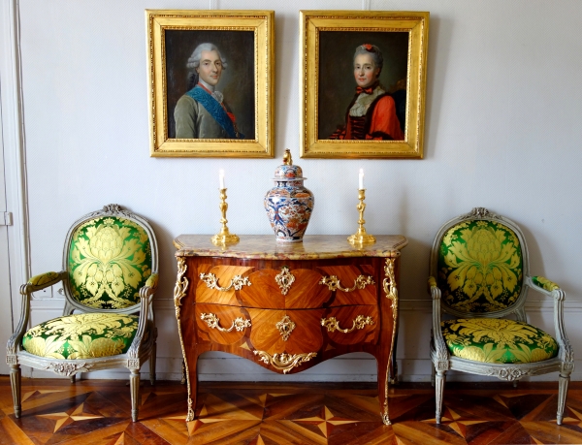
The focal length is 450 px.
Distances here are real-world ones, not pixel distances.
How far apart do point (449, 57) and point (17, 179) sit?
8.36ft

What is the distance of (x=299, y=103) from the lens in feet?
8.20

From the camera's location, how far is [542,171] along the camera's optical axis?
101 inches

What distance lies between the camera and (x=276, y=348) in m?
2.10

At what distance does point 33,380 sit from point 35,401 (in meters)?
0.27

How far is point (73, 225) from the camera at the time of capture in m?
2.54

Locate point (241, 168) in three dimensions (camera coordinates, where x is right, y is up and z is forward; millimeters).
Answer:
(-288, 313, 2568)

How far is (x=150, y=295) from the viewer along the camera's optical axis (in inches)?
89.3

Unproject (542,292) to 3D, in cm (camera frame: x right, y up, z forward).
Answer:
(132, -37, 233)

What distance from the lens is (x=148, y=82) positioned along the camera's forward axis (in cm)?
246

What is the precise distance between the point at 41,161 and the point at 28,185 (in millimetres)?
162

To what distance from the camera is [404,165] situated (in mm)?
2557

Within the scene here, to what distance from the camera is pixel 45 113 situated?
254 centimetres

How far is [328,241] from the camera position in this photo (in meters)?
2.33

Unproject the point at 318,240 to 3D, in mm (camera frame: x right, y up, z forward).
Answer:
(146, -97, 2352)

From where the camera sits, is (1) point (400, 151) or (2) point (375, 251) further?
(1) point (400, 151)

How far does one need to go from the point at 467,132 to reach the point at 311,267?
1245mm

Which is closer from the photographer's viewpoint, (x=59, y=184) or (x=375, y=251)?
(x=375, y=251)

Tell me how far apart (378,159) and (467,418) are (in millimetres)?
1443

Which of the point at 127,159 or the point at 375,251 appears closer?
the point at 375,251

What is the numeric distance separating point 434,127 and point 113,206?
1.89 metres
